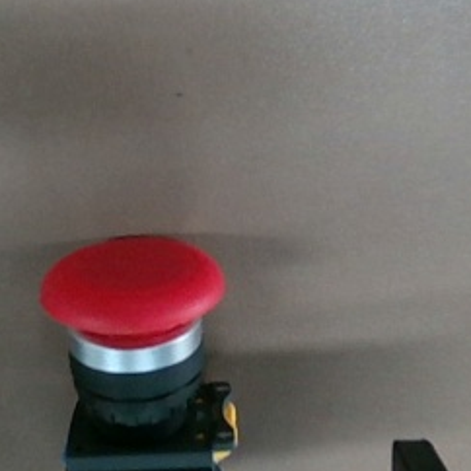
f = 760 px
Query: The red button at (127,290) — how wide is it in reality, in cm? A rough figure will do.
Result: About 4 cm.
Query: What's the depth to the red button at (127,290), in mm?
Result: About 159 mm.
